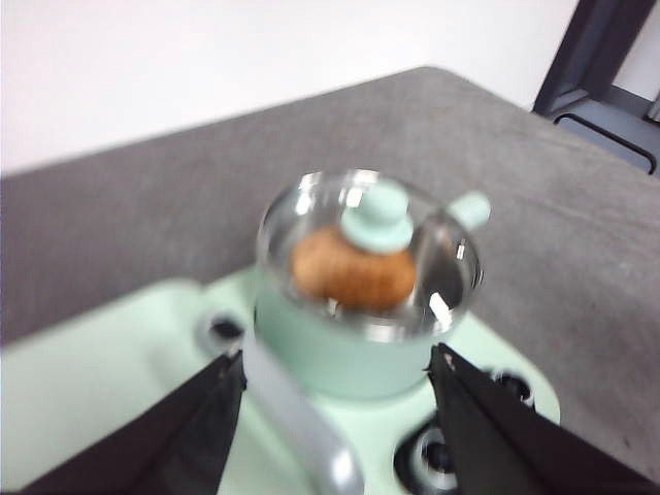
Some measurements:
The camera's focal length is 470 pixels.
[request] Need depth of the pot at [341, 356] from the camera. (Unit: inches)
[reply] About 11.6 inches
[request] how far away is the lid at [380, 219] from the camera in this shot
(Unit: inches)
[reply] About 11.7 inches
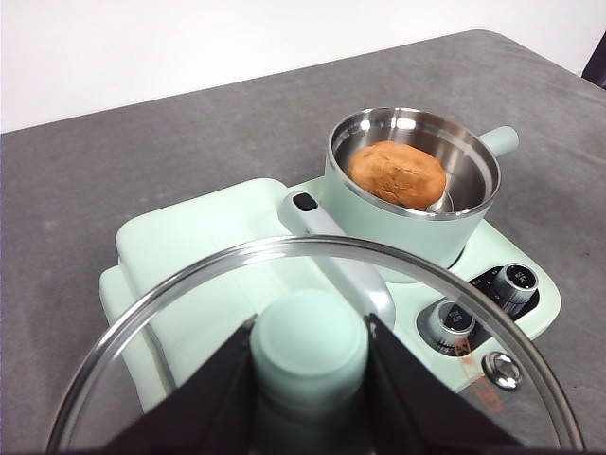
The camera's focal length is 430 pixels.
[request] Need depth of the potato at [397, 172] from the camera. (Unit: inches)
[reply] About 15.5 inches
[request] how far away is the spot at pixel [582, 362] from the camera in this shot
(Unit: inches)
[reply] About 16.8 inches
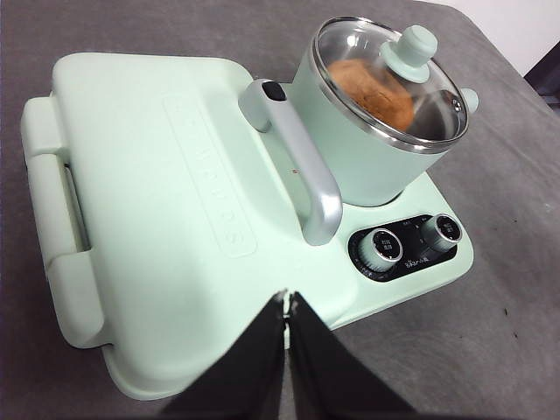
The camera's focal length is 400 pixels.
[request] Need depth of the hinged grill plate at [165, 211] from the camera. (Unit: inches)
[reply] About 10.3 inches
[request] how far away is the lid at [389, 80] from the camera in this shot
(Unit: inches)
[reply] About 13.6 inches
